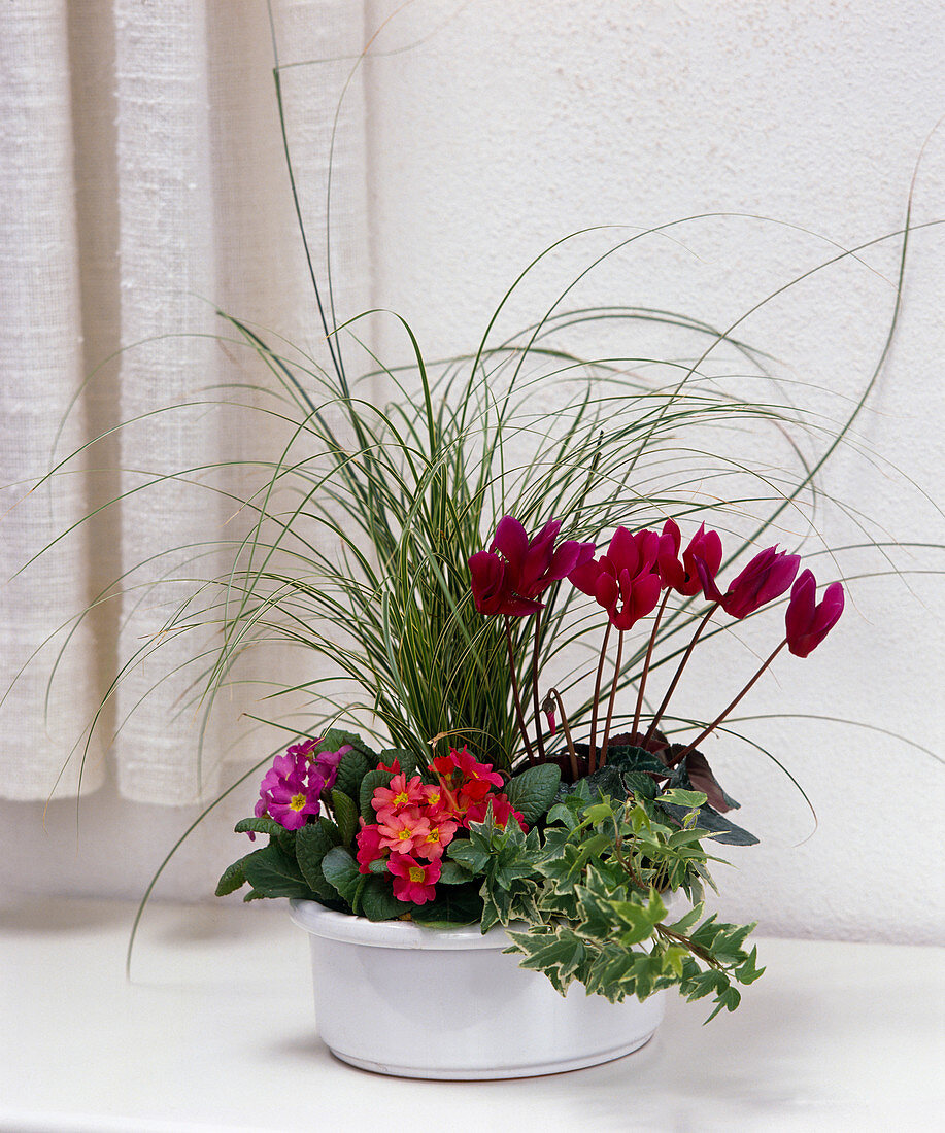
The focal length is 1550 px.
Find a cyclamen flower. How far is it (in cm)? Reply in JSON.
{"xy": [521, 568], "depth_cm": 88.4}
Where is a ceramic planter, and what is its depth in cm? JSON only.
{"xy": [454, 1003], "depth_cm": 89.7}
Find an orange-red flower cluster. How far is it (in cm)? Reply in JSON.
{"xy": [428, 820], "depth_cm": 89.4}
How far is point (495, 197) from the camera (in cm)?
123.0
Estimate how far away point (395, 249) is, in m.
1.249
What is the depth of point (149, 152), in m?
1.163
